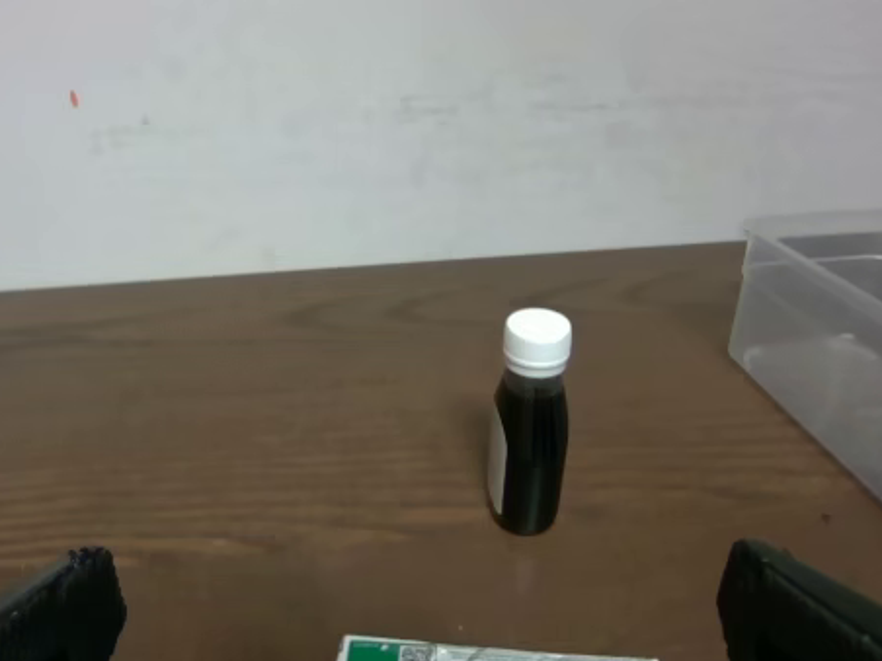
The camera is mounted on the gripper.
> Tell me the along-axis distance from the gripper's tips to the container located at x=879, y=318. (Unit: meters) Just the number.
0.218
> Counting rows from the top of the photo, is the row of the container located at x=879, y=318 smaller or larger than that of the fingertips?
smaller
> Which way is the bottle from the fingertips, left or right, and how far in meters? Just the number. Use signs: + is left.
-0.058
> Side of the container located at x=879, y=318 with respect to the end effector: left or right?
right
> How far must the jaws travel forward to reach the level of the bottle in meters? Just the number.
0.177
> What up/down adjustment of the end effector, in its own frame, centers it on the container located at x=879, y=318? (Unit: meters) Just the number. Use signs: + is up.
-0.050
